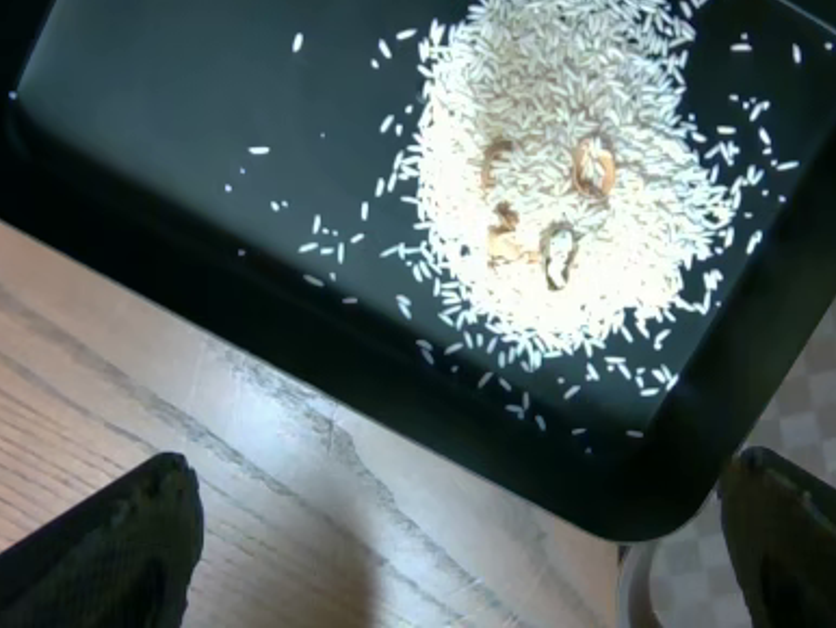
Q: How much left-right adjustment before the fingers are lined up with the shallow black tray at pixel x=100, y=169?
1: left: 12.2 cm
2: right: 12.2 cm
A: 1
Q: How far in front of the end effector tip, along its axis, is the shallow black tray?
1: 29.0 cm
2: 15.7 cm
A: 2
